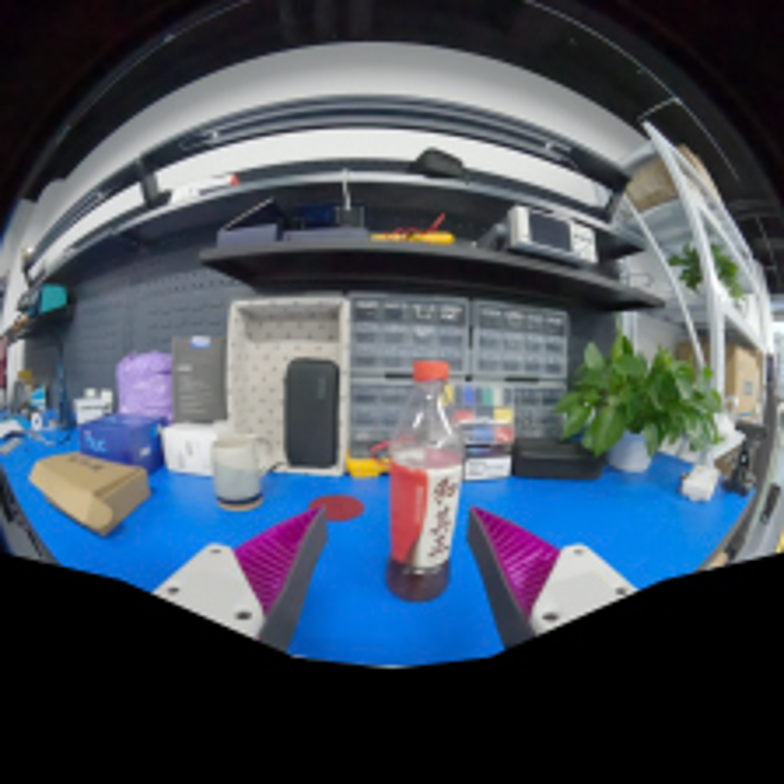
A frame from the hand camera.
the dark speaker-like block long side ... 22 centimetres
the small grey cup at [239, 470] to the white box at [190, 446] straight line ... 21 centimetres
closest between the small grey cup and the dark speaker-like block ... the small grey cup
the white box distance from viewpoint ... 50 centimetres
which farther the potted plant or the blue table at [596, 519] ... the potted plant
